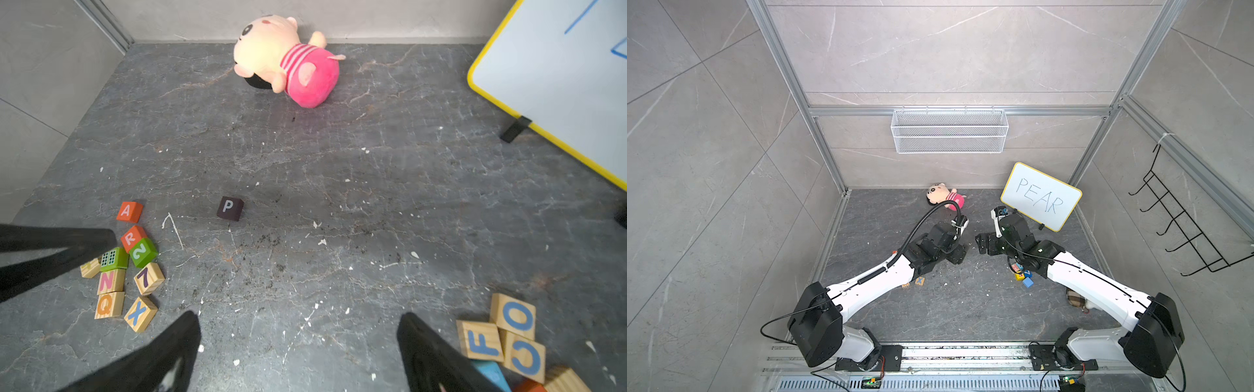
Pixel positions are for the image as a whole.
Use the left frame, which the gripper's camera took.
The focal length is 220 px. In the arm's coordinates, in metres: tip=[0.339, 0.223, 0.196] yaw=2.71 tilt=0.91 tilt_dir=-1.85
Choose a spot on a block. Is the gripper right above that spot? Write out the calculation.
Block: pixel (129, 211)
Where the gripper would land: (332, 311)
Error right in the picture: about -0.319 m
Error up in the picture: about 0.131 m
Picture right, in the arm's axes = (cos(yaw), sin(yaw)) = (cos(2.71), sin(2.71)) = (-0.908, 0.418)
Picture up, in the arm's axes = (-sin(yaw), cos(yaw)) = (-0.418, -0.908)
Move = error right * picture right + error up * picture up = -0.319 * (-0.908, 0.418) + 0.131 * (-0.418, -0.908) = (0.235, -0.252) m
New position = tip + move = (0.339, 0.223) + (0.235, -0.252) = (0.574, -0.029) m
Length of the move = sqrt(0.235^2 + (-0.252)^2) = 0.345 m
Lined up (within 0.02 m)? 0.345 >= 0.02, so no
